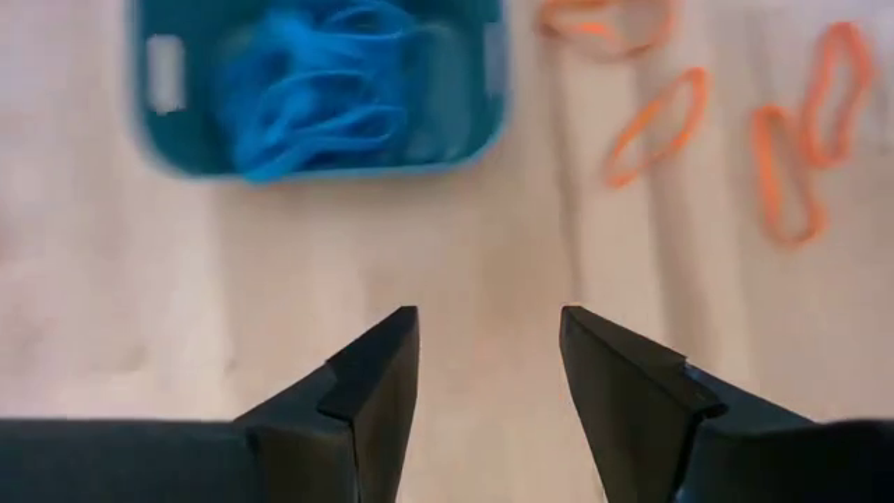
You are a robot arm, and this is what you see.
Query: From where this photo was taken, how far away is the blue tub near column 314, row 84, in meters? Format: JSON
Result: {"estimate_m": 0.212}
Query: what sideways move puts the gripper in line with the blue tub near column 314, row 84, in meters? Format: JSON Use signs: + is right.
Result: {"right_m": -0.074}
